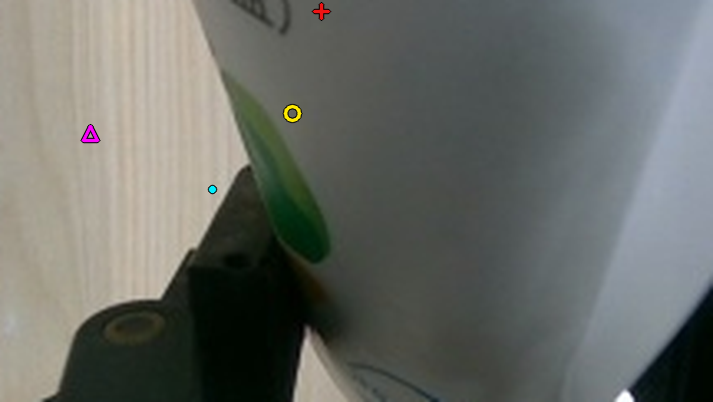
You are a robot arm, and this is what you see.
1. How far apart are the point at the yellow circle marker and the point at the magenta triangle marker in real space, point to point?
7.3 inches or so.
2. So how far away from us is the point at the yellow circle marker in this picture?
2.5 inches or so.
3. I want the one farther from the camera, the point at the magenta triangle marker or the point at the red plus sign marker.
The point at the magenta triangle marker, it's more distant.
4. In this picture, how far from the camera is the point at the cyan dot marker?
It's about 12.1 inches away.
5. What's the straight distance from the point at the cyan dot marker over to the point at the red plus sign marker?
The distance is about 10.2 inches.
